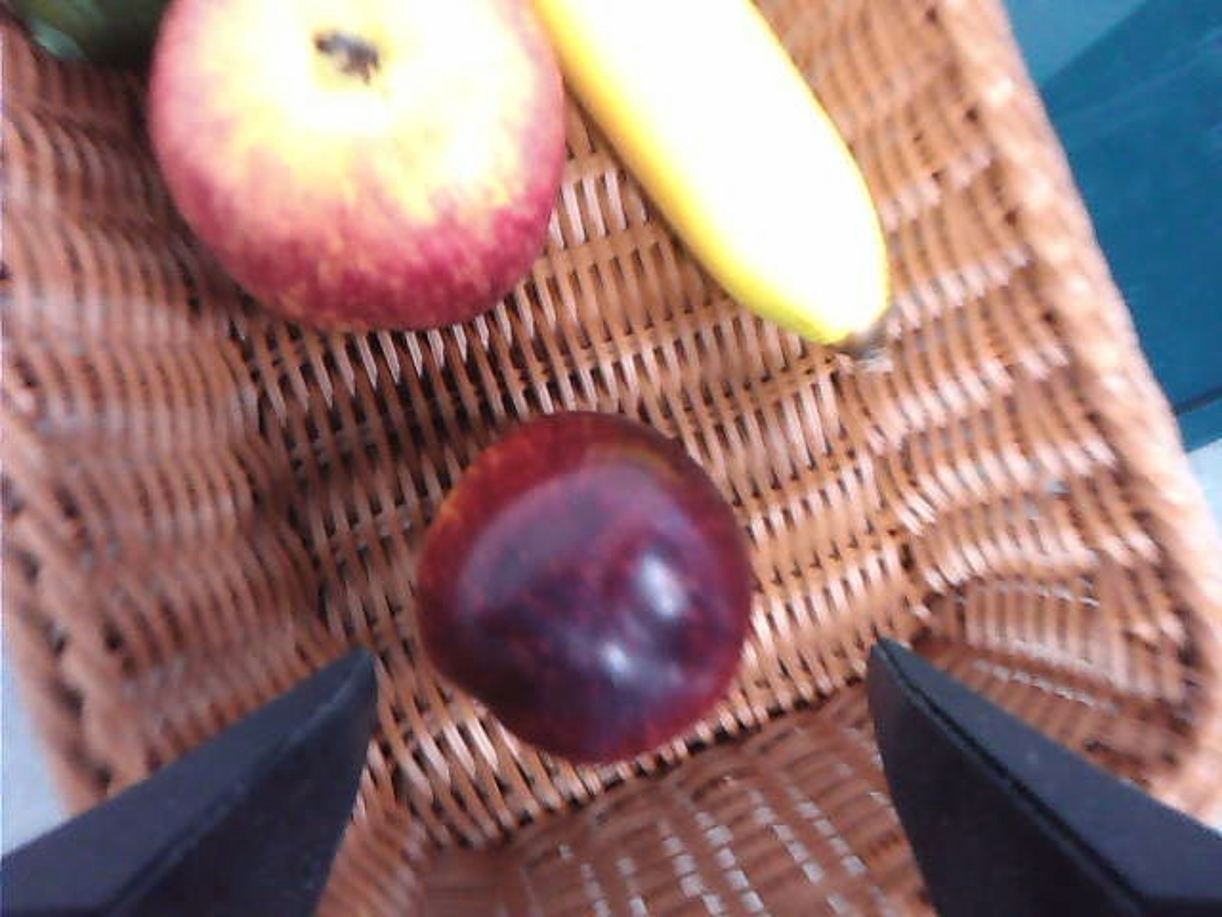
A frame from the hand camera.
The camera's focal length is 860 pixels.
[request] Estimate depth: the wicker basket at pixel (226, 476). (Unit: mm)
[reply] 174 mm
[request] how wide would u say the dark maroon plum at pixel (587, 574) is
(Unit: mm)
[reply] 58 mm
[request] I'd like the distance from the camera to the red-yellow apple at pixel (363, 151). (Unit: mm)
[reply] 131 mm
